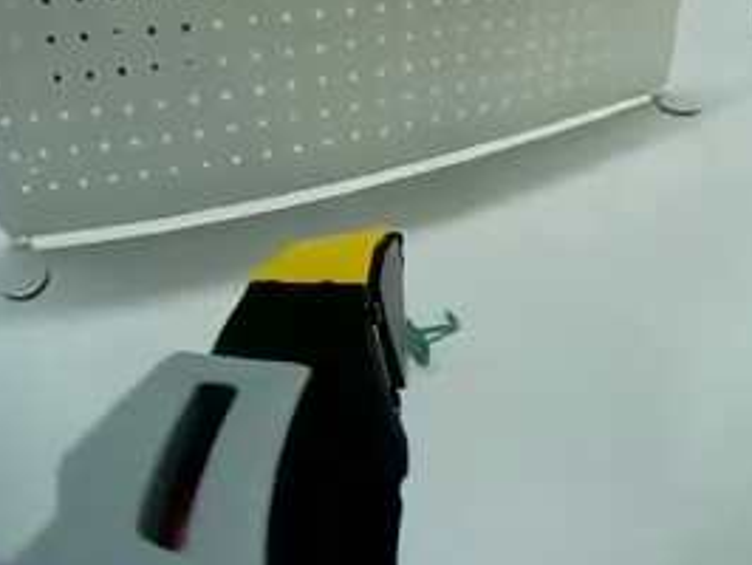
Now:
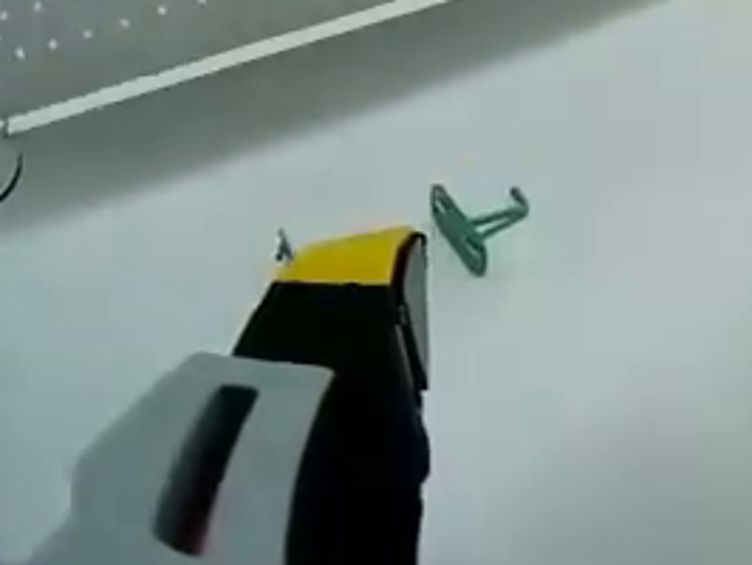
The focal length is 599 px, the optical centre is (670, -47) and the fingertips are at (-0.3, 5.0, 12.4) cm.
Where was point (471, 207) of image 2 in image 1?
[418, 321]
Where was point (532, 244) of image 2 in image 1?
[469, 356]
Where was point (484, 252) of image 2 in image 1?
[428, 353]
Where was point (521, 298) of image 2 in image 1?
[460, 388]
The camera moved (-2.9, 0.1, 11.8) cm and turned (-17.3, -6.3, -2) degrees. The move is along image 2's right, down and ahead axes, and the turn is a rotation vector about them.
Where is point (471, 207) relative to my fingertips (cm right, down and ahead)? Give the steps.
Same point in image 1: (418, 321)
Lens distortion: too large to triangulate
Estimated depth ≈ 24.5 cm
Right of the camera ≈ -9.1 cm
Down from the camera ≈ 11.6 cm
Offset = (right, down, depth) - fingertips = (-9.1, 11.6, 24.5) - (-0.3, 5.0, 12.4) = (-8.8, 6.6, 12.1) cm
Would the fingertips close on that exact spot? no
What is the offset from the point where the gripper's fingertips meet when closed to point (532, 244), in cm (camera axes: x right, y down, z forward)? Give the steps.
Same point in image 1: (469, 356)
Lens distortion: too large to triangulate
Estimated depth ≈ 23.5 cm
Right of the camera ≈ -6.0 cm
Down from the camera ≈ 12.7 cm
Offset = (right, down, depth) - fingertips = (-6.0, 12.7, 23.5) - (-0.3, 5.0, 12.4) = (-5.7, 7.7, 11.1) cm
Would the fingertips close on that exact spot? no
